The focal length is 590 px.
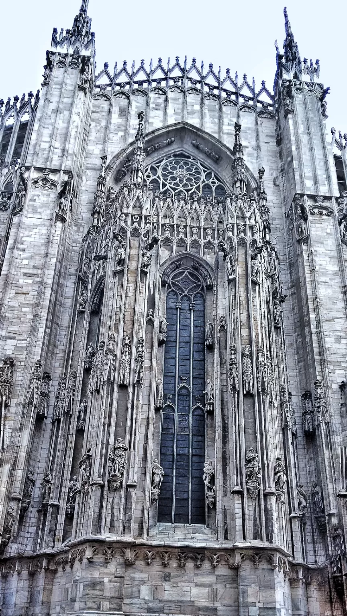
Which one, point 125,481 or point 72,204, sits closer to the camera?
point 125,481

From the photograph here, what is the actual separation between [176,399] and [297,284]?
21.9 feet

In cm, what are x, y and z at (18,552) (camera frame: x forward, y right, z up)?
(1573, -410, -647)

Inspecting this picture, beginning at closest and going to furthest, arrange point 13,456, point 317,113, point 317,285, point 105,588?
point 105,588, point 13,456, point 317,285, point 317,113

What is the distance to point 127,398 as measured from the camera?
16.3 metres

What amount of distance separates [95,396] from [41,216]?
8.00 m

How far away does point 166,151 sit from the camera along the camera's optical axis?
88.3ft

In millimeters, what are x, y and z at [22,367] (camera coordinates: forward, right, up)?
(18188, -4623, -1823)

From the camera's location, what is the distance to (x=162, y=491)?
1672cm

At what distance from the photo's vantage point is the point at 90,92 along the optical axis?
2684 cm

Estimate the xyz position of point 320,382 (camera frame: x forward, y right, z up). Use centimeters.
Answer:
(1888, 466, -238)

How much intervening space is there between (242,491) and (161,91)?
19804 mm

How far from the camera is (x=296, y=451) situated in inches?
720

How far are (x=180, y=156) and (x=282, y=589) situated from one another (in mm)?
18611

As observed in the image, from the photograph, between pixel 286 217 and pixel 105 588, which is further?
pixel 286 217

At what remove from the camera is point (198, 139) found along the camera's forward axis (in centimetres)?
2703

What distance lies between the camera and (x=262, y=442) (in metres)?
16.1

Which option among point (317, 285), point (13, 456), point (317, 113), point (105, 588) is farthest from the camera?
point (317, 113)

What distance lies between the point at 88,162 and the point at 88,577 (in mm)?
16687

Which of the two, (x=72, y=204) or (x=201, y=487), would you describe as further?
(x=72, y=204)

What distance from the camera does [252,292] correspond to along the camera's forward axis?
18703 mm

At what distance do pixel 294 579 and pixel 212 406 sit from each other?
5.13m

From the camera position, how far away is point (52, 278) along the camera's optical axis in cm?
2005
